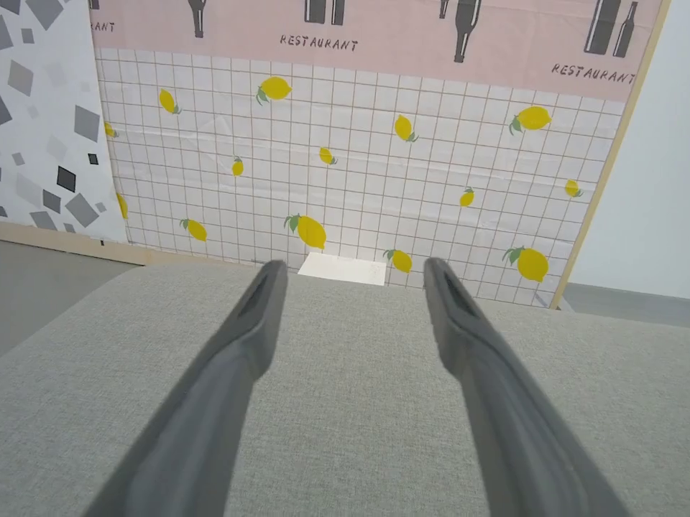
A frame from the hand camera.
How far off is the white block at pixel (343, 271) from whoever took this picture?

0.919 m

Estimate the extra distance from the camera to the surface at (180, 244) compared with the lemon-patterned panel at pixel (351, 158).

0.188 m

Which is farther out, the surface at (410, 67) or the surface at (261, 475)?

The surface at (410, 67)

